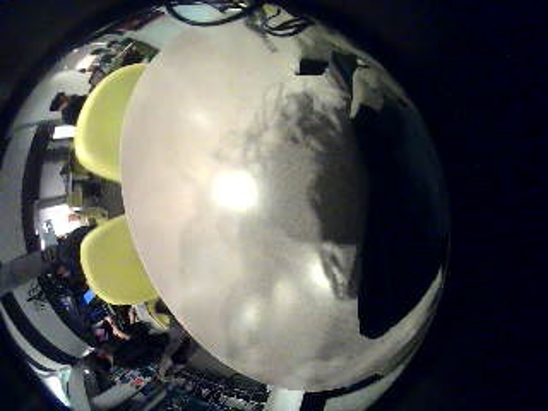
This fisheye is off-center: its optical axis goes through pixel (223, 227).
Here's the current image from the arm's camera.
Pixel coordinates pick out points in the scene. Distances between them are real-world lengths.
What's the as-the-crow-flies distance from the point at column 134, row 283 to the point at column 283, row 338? Approximately 715 mm.
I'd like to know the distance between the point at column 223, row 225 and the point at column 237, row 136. Approximately 64 mm.
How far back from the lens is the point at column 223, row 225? Approximately 93 mm.
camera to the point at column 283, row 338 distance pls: Approximately 90 mm.
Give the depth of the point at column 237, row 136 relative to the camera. Approximately 76 mm.
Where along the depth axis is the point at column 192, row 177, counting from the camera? Approximately 96 mm.
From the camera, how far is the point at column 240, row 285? Approximately 96 mm.
